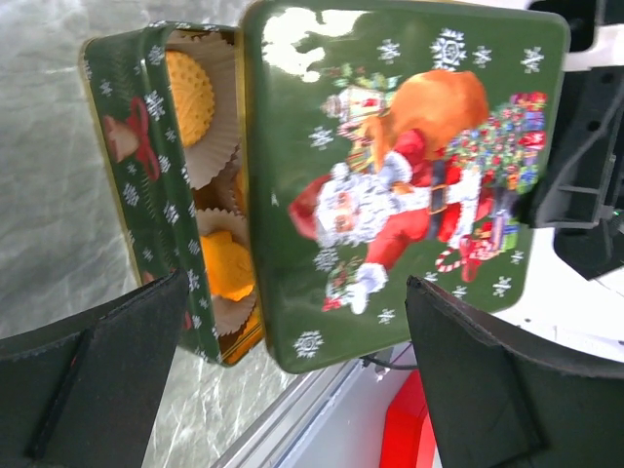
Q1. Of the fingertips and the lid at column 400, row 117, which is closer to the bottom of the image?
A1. the fingertips

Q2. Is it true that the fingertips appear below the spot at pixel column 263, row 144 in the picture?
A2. yes

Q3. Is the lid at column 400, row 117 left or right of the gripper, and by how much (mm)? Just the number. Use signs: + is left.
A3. -44

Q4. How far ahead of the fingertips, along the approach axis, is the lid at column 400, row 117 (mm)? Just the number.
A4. 66

